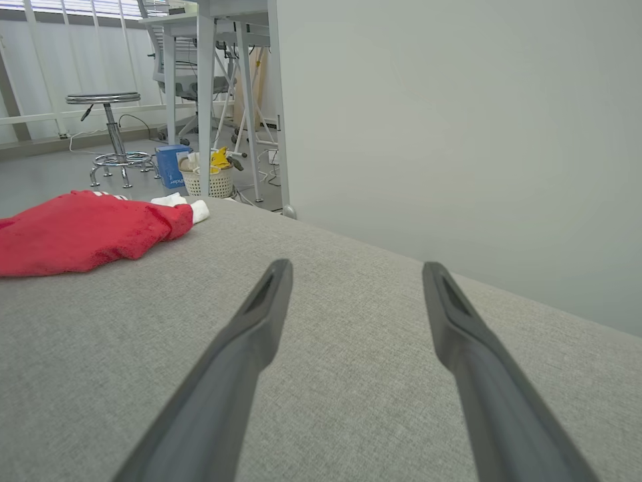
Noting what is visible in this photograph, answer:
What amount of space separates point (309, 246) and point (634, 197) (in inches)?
15.56

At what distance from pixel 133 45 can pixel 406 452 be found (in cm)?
355.3

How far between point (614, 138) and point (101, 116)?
3315mm

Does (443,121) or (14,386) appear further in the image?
(443,121)

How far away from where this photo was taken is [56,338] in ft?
0.824

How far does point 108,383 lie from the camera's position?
0.212 meters

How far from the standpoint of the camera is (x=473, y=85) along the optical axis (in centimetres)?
44.3

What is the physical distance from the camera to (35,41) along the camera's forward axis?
2326 mm

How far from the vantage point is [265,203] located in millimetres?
1543

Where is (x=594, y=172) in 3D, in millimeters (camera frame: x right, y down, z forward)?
(342, -86, 381)

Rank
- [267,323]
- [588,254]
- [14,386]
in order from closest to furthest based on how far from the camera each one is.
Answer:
[267,323] < [14,386] < [588,254]

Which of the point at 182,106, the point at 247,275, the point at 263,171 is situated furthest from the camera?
the point at 182,106

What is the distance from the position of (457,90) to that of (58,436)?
547 millimetres

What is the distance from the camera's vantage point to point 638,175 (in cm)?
35.1

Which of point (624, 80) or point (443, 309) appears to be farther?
point (624, 80)

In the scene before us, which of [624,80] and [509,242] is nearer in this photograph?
[624,80]

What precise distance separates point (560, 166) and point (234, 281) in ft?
1.396

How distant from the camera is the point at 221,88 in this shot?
2.636 m

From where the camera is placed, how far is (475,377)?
0.070 metres

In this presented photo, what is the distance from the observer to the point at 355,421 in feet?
0.593

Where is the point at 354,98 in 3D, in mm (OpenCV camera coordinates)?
(61, -256, 588)

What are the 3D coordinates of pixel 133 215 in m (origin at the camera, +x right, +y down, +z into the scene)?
(-0.193, -0.026, 0.352)

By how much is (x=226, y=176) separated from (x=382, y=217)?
3.593 feet
